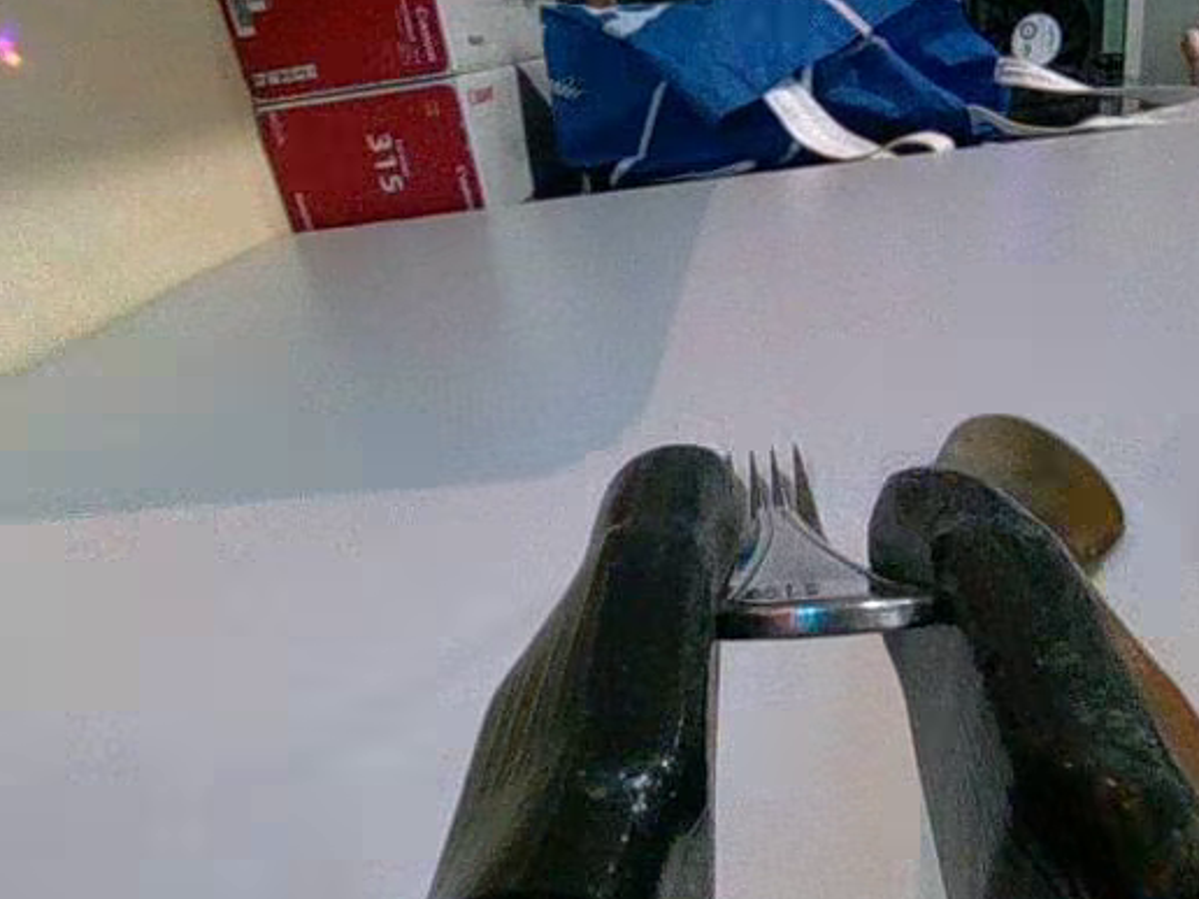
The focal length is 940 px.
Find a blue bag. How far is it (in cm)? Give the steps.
Position in the image: (742, 80)
Edges: (553, 98), (996, 64)
Size in pixels = √((996 - 553)² + (98 - 64)²) = 444 px
True size ≈ 36.3 cm
Depth = focal length · true size / size in pixels = 940 · 36.3 / 444 = 76.9 cm
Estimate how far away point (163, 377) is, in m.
0.425
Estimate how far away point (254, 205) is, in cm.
67.7
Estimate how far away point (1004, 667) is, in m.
0.066
